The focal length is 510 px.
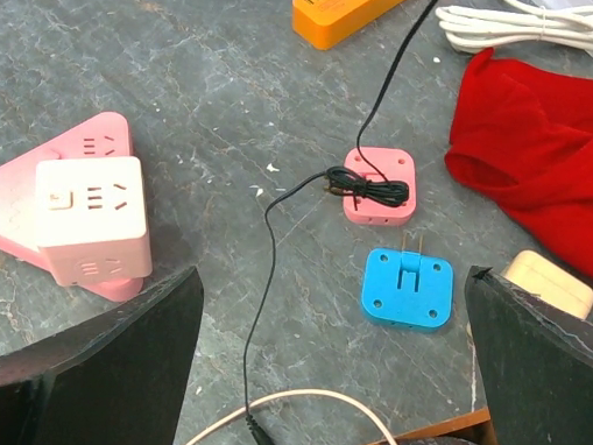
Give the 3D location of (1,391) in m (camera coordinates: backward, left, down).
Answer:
(-0.065, 0.036, 0.021)

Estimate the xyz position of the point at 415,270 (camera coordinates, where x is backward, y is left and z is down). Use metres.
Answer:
(-0.366, -0.088, 0.036)

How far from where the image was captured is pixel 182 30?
1.639 ft

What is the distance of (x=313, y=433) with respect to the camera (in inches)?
12.94

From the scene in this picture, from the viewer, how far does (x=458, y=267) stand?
0.381 m

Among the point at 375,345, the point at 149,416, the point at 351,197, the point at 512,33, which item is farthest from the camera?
the point at 512,33

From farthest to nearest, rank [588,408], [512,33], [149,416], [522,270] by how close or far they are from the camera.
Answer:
[512,33], [522,270], [149,416], [588,408]

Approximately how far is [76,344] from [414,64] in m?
0.453

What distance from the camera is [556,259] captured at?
383mm

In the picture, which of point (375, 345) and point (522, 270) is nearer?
point (522, 270)

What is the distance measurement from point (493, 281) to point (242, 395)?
255 millimetres

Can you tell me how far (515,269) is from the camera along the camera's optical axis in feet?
1.059

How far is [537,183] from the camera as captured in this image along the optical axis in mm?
366

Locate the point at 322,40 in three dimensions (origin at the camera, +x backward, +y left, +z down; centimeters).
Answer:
(-47.9, -2.5, -17.4)

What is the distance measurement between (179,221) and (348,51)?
23.4cm

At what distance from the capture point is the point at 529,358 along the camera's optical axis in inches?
3.79

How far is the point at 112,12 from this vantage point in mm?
511

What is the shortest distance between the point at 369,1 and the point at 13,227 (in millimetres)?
362

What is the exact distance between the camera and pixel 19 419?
0.067 meters

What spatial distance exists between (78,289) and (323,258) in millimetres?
179

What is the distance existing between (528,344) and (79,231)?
0.861ft

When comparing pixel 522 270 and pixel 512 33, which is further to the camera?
pixel 512 33

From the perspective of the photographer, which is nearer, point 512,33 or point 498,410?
point 498,410
